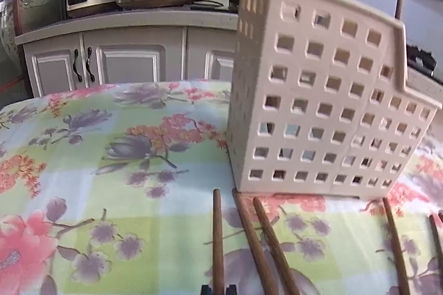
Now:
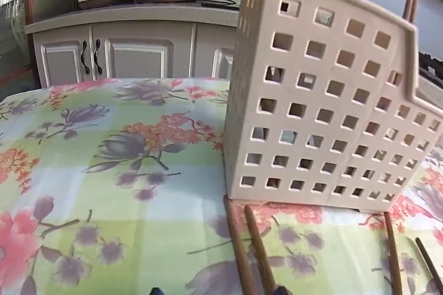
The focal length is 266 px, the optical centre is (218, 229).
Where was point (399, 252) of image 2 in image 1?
[399, 234]
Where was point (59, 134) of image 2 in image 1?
[64, 139]
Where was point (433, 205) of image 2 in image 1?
[428, 191]
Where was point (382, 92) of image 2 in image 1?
[376, 86]
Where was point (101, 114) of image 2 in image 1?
[104, 118]
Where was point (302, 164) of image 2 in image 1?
[305, 156]
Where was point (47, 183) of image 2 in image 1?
[57, 187]
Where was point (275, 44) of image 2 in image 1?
[278, 46]
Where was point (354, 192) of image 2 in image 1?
[354, 180]
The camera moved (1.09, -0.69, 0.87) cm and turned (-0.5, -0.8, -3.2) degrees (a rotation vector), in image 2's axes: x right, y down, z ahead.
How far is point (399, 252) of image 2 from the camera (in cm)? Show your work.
Match in image 1: (399, 234)
Lens distortion: too large to triangulate
Estimated depth: about 17.8 cm
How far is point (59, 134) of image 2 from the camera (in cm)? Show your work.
Match in image 1: (64, 139)
Lens distortion: too large to triangulate
Estimated depth: about 22.6 cm
